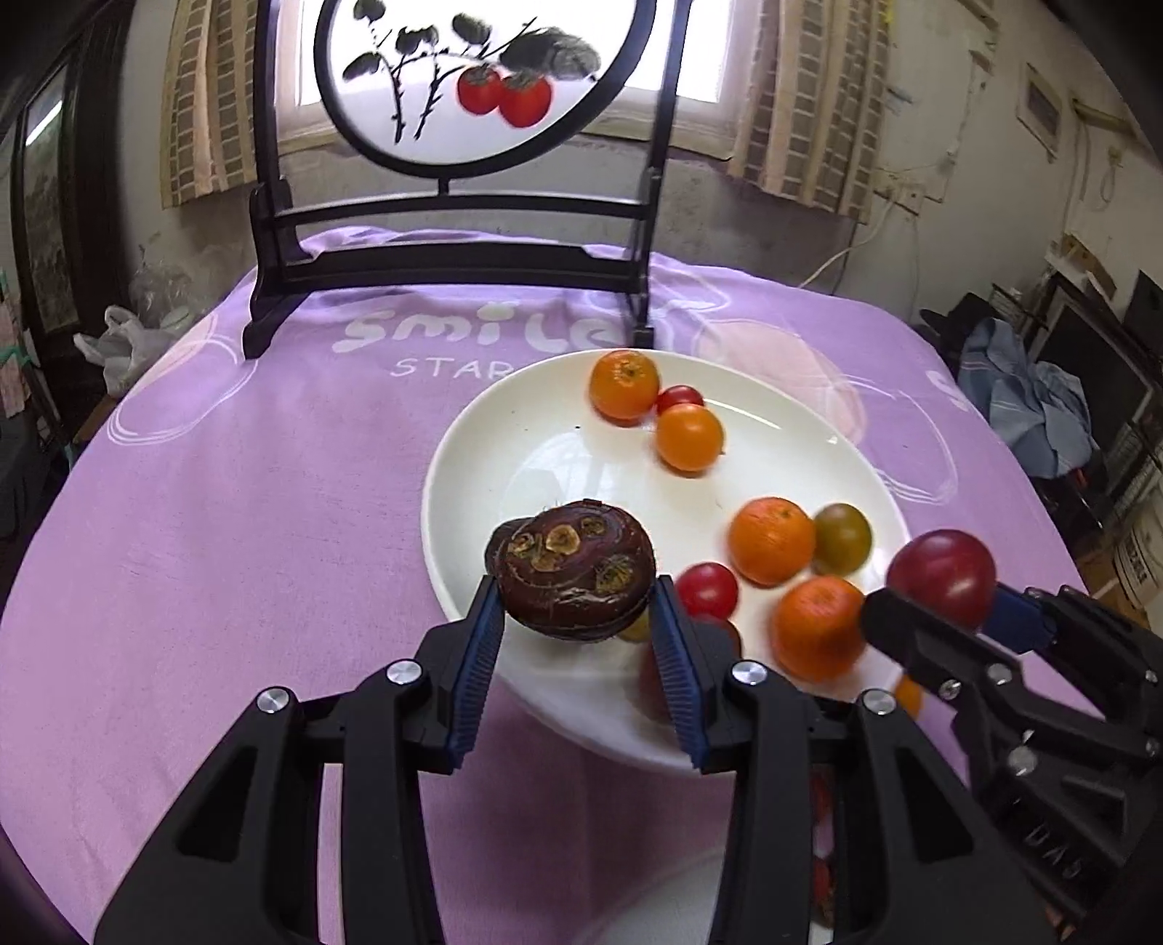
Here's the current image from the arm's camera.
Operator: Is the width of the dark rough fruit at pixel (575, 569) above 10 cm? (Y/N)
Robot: N
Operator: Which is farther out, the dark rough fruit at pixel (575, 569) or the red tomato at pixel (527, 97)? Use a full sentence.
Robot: Between the dark rough fruit at pixel (575, 569) and the red tomato at pixel (527, 97), the greater distance from the camera belongs to the red tomato.
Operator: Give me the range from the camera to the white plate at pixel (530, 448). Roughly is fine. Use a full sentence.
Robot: The depth of the white plate at pixel (530, 448) is 25 cm.
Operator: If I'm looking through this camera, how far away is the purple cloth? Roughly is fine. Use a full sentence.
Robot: The distance from the camera to the purple cloth comes out to 19 cm.
